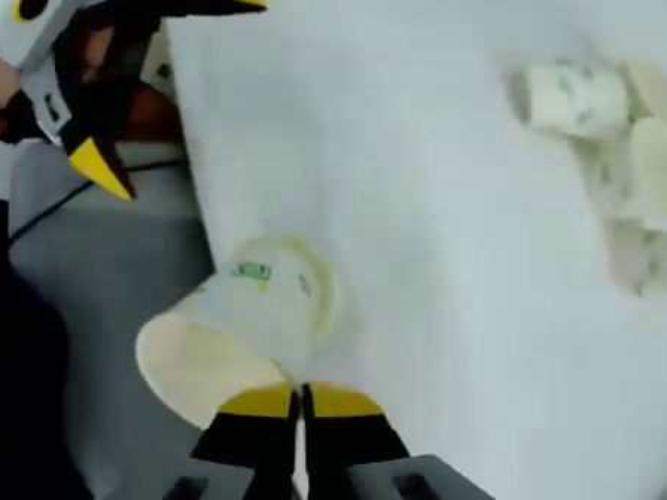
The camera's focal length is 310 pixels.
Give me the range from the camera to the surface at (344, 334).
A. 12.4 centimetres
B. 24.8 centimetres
B.

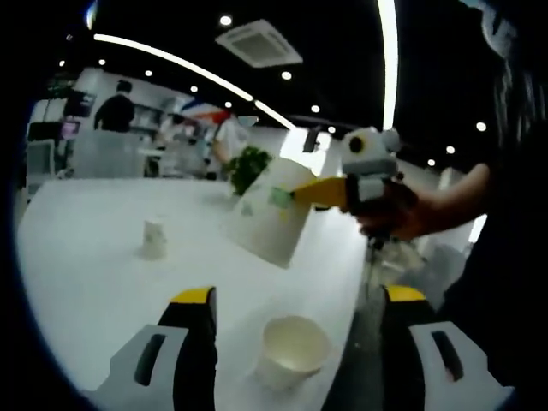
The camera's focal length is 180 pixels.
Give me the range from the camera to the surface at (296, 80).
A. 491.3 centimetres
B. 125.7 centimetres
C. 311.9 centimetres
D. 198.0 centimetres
C.

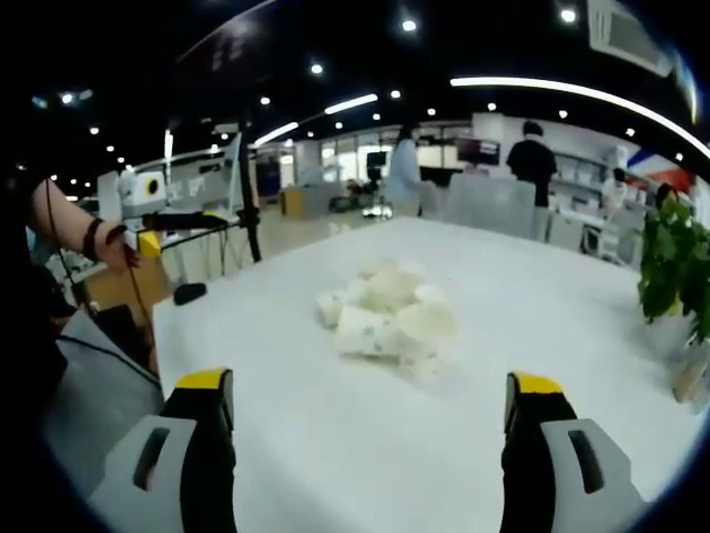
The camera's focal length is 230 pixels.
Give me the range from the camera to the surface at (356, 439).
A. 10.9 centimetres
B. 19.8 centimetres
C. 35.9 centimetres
B.

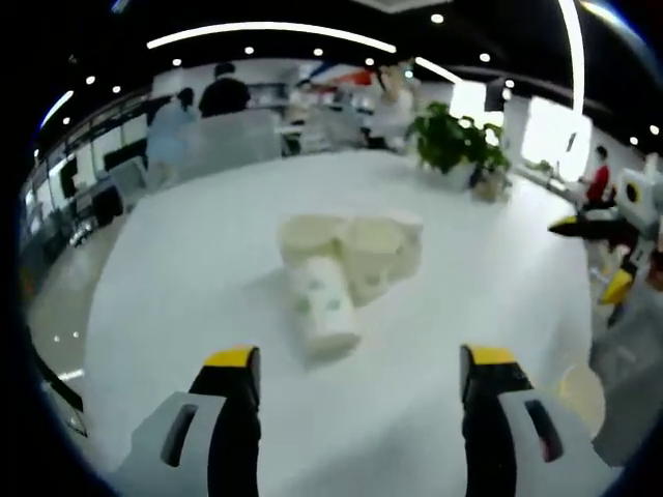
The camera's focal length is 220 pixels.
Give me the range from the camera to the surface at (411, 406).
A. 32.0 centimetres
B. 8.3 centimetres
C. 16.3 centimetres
C.

